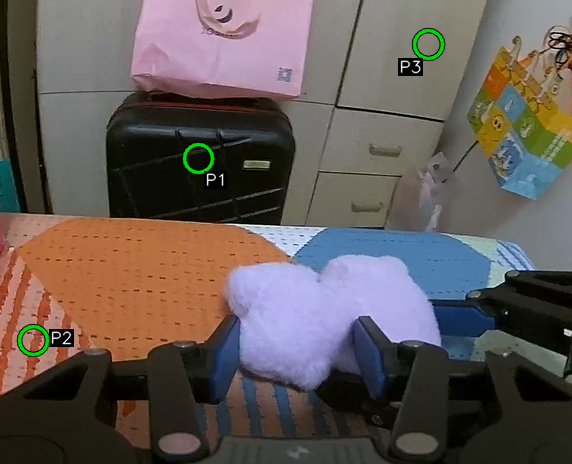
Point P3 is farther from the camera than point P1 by 19.0 cm.
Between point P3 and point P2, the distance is 101.1 cm.
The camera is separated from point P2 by 15.6 cm.
